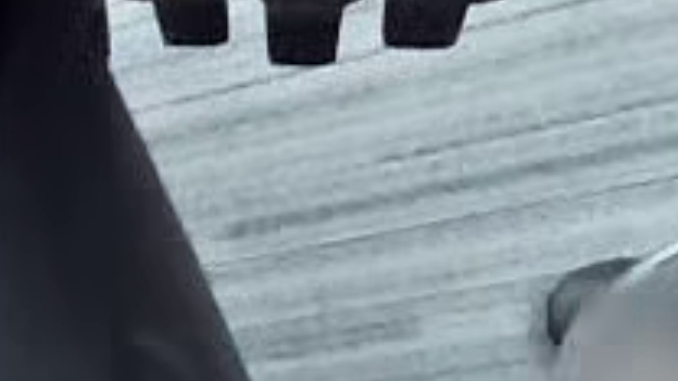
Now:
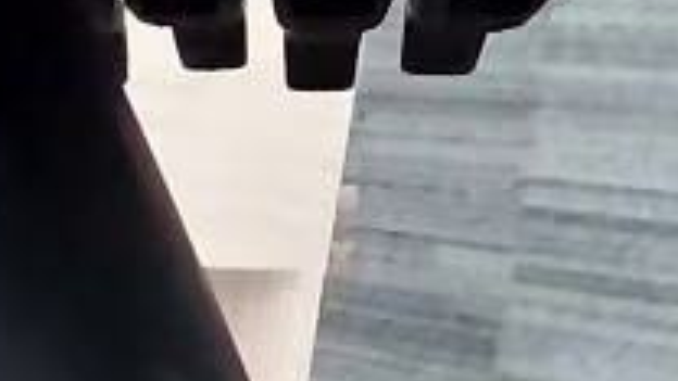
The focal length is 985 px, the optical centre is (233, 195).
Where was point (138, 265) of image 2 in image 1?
on the gripper
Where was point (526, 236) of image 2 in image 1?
out of view
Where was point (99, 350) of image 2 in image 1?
on the gripper
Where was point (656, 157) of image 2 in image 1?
out of view
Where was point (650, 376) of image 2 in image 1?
out of view
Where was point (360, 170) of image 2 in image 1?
out of view
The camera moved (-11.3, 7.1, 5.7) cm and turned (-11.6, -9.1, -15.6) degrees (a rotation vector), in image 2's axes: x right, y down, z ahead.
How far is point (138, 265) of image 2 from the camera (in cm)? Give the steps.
Match in image 1: it moves with the camera, so can't triangulate
Depth by eye ≈ 6.5 cm
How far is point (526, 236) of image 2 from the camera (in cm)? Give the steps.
Match in image 1: out of view, so can't triangulate
Depth by eye ≈ 59.5 cm
